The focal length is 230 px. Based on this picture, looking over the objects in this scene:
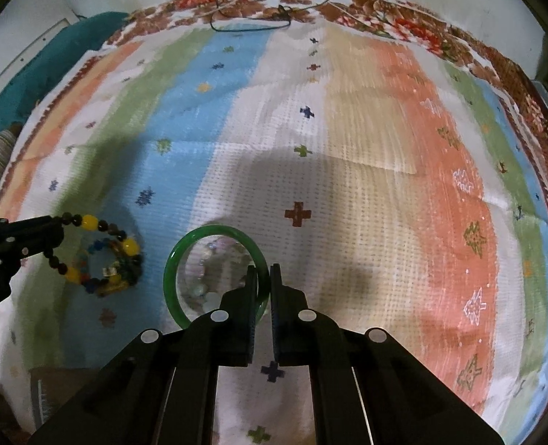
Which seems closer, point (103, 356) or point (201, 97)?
point (103, 356)

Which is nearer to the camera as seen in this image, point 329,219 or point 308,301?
point 308,301

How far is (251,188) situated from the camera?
18.0 cm

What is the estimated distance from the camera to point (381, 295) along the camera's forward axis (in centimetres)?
14.5

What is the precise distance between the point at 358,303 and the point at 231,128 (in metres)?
0.19

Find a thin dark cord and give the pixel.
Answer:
(249, 30)

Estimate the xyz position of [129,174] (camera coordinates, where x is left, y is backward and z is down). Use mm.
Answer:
(150, -196, -50)

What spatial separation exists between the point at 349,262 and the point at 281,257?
0.05 m

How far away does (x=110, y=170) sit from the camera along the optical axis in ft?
0.66

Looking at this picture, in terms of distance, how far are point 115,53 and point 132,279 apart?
2.059 feet

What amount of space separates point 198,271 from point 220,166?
0.305ft

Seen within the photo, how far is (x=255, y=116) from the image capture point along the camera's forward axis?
0.21 metres

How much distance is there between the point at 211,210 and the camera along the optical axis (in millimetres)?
174

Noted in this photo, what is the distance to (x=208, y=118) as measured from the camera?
215 mm

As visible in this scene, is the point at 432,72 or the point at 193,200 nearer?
the point at 193,200

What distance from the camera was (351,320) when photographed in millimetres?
139

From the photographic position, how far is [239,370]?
0.13m

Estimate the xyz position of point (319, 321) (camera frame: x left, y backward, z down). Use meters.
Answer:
(-0.017, -0.077, 0.037)
